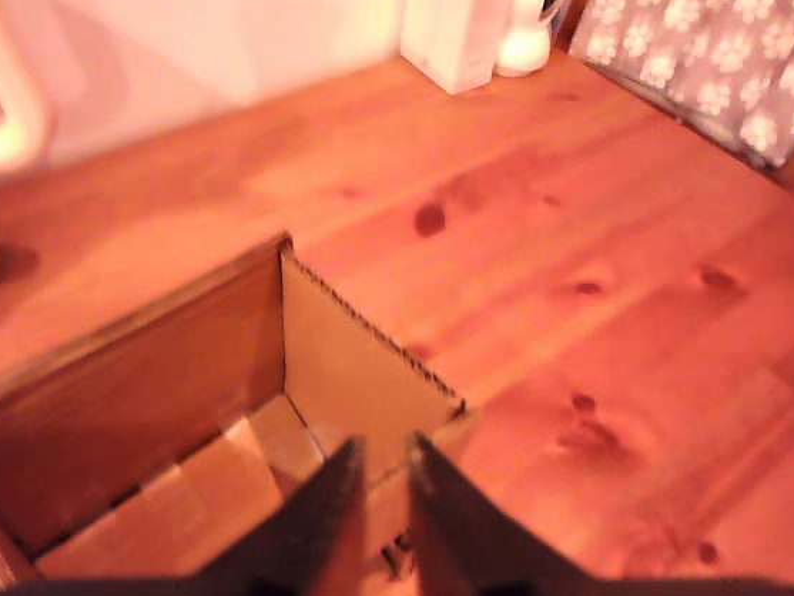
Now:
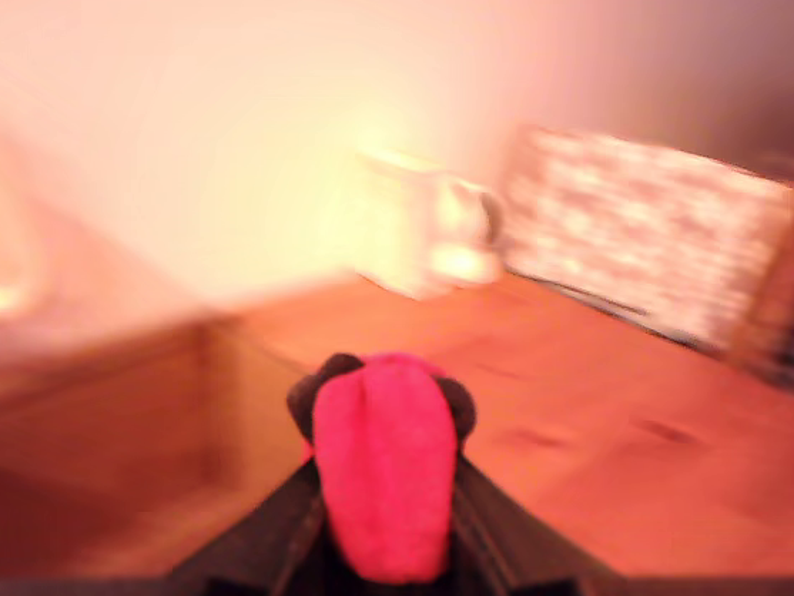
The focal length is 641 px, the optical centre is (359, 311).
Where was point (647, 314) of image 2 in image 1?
[708, 117]
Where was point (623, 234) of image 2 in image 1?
[703, 18]
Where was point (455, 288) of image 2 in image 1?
[497, 75]
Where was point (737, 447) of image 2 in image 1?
[774, 293]
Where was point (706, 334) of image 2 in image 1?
[767, 147]
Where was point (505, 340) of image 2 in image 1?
[548, 151]
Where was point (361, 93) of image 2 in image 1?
out of view
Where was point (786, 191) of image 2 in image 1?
out of view
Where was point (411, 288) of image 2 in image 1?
[448, 79]
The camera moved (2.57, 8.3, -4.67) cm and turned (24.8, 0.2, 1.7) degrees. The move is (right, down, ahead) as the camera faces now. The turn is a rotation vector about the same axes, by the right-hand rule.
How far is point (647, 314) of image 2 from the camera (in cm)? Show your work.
Match in image 1: (708, 117)
Lens distortion: small
Without the rotation = (708, 117) rotated by (-24.8, -0.2, -1.7) degrees = (691, 391)
Shift in y = 391 − 314 = 77 px
Pixels from centre = 391 − 311 = 80 px
Depth = (focal length × move down − pixels from centre × move ahead) / shift = (641 × 8.3 − 80 × (-4.67)) / 77 = (5320.3 − (-373.6)) / 77 = 5693.9 / 77 = 73.9 cm
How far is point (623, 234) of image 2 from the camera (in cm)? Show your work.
Match in image 1: (703, 18)
Lens distortion: small
Without the rotation = (703, 18) rotated by (-24.8, -0.2, -1.7) degrees = (664, 305)
Shift in y = 305 − 234 = 71 px
Pixels from centre = 305 − 311 = -6 px
Depth = (focal length × move down − pixels from centre × move ahead) / shift = (641 × 8.3 − (-6) × (-4.67)) / 71 = (5320.3 − 28.02) / 71 = 5292.28 / 71 = 74.5 cm
